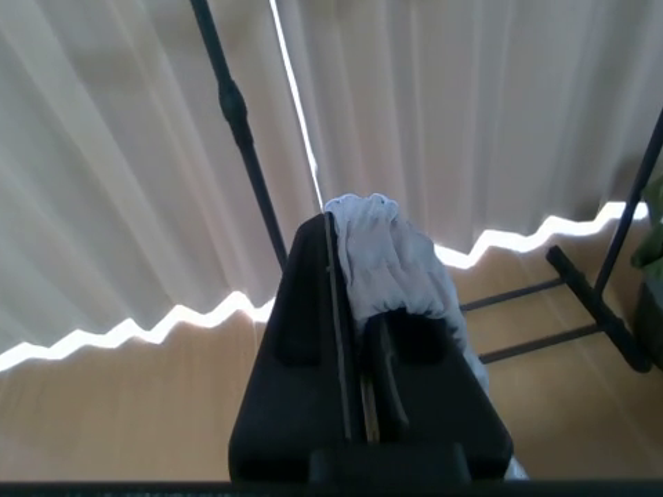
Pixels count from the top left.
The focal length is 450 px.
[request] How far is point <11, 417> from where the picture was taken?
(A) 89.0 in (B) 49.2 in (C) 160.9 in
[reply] B
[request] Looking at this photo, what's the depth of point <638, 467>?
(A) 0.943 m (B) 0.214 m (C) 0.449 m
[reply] A
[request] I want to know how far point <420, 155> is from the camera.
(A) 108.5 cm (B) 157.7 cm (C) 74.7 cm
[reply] A
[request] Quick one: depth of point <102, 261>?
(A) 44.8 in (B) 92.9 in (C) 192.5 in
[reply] A
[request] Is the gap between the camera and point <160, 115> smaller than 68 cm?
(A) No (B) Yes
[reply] A
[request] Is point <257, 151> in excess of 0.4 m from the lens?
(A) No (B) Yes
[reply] B
